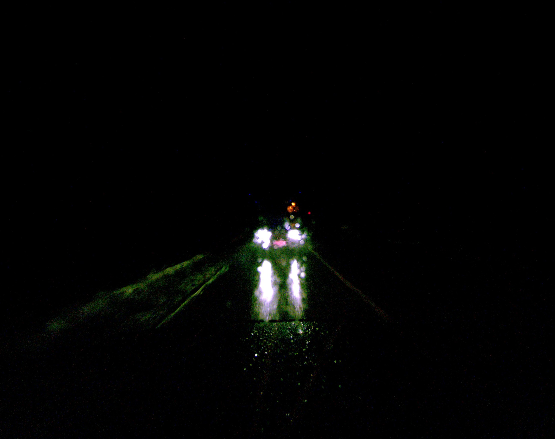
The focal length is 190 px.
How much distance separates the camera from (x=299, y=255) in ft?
29.4

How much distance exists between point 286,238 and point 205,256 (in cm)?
398

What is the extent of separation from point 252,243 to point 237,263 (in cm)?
564

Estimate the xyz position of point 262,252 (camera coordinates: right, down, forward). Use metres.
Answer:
(-0.81, 1.59, 10.04)

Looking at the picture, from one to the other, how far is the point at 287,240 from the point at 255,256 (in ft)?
6.41

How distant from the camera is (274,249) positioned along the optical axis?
368 inches

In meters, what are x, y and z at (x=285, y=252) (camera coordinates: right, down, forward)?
(0.33, 1.48, 9.33)

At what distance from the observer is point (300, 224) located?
51.2 meters

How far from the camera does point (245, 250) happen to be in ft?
34.5

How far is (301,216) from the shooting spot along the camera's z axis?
6760cm

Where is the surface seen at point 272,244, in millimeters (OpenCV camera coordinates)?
(-299, 1070, 9344)

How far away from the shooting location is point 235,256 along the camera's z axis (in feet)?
29.2

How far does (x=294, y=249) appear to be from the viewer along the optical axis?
34.4ft

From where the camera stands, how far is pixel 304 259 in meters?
8.14

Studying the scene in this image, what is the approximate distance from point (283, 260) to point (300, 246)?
3847 millimetres

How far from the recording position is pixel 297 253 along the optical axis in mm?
9833

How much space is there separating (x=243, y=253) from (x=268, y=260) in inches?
76.2

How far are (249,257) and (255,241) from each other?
5232 millimetres
